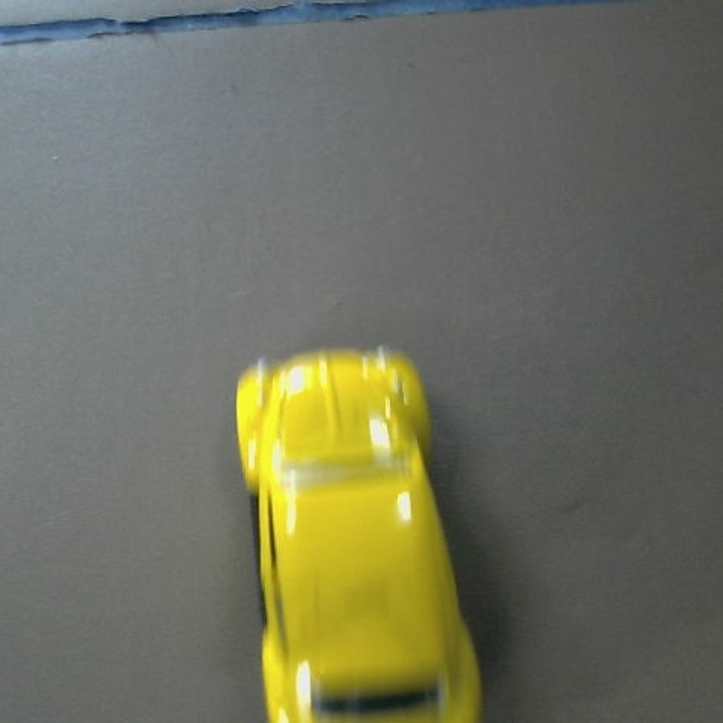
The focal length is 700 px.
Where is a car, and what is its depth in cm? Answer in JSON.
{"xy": [365, 628], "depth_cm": 13.9}
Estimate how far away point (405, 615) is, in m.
0.14
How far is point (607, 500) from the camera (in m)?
0.18
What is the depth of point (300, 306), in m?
0.21
